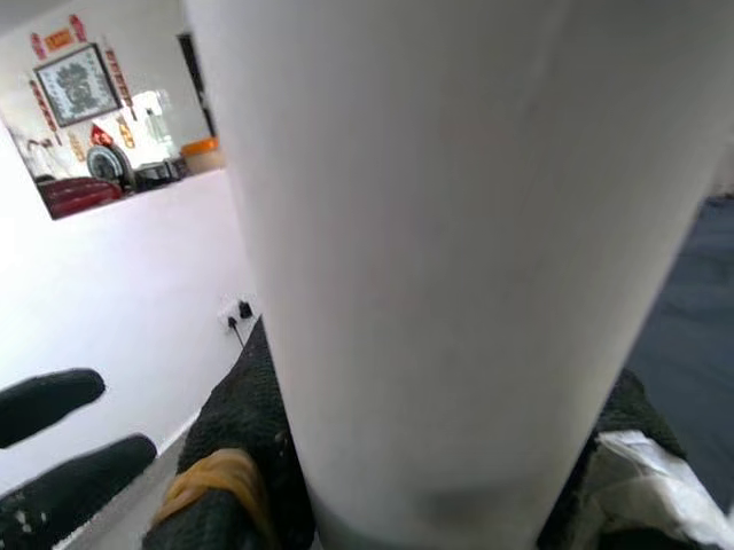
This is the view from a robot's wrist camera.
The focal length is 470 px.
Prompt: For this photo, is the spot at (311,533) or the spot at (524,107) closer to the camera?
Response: the spot at (524,107)

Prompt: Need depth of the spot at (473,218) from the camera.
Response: approx. 44 millimetres

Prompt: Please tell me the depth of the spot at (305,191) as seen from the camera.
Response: approx. 46 millimetres

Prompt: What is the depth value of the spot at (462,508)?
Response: approx. 60 millimetres

